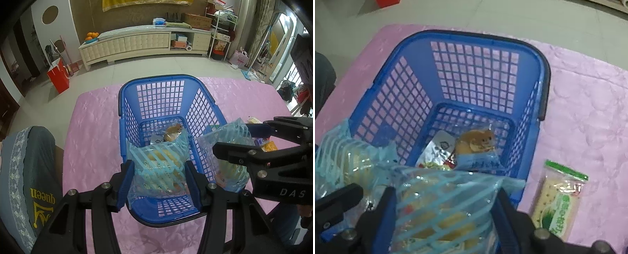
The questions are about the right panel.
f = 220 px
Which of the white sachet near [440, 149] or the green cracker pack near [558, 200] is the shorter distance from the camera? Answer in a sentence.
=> Comparing the white sachet near [440, 149] with the green cracker pack near [558, 200], the nearer to the camera is the green cracker pack.
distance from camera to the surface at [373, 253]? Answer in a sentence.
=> Judging by eye, the surface at [373, 253] is 6.2 cm from the camera.
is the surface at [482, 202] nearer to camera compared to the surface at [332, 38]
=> yes
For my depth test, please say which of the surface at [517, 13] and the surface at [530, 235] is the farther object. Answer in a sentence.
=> Between the surface at [517, 13] and the surface at [530, 235], the object deeper in the scene is the surface at [517, 13].
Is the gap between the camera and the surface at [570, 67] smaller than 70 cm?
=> yes
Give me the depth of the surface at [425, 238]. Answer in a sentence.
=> The depth of the surface at [425, 238] is 9.9 cm.
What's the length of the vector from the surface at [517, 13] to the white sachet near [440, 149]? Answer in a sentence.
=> The actual distance between the surface at [517, 13] and the white sachet near [440, 149] is close to 113.7 cm.
